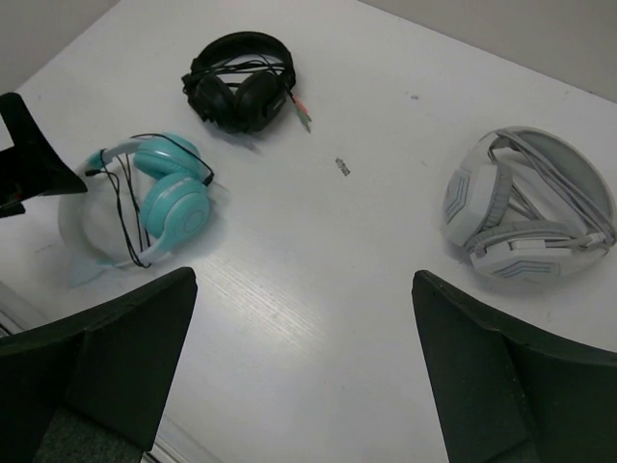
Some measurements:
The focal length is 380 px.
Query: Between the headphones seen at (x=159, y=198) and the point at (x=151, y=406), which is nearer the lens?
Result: The point at (x=151, y=406).
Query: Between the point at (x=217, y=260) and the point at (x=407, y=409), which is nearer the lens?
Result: The point at (x=407, y=409).
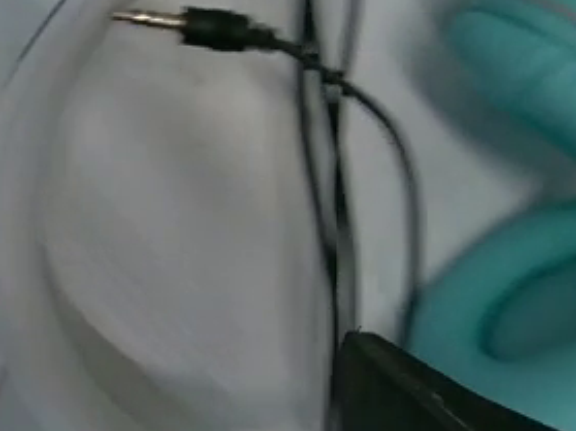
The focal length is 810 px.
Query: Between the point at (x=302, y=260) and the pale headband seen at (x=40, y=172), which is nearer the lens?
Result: The pale headband seen at (x=40, y=172).
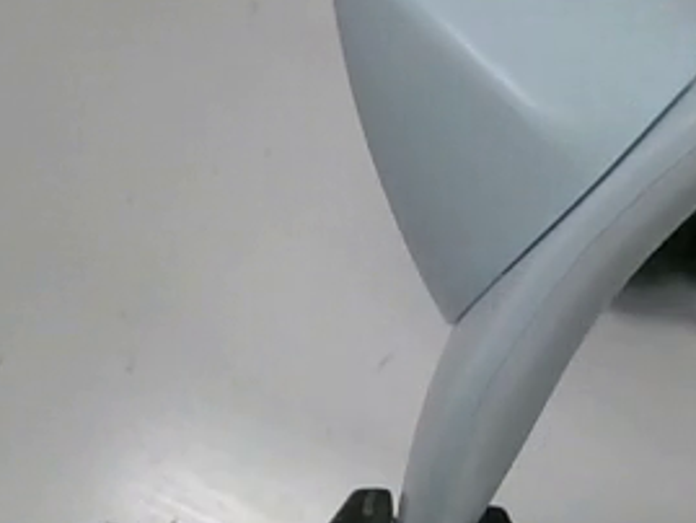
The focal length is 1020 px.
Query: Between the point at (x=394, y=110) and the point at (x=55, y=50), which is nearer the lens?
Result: The point at (x=394, y=110).
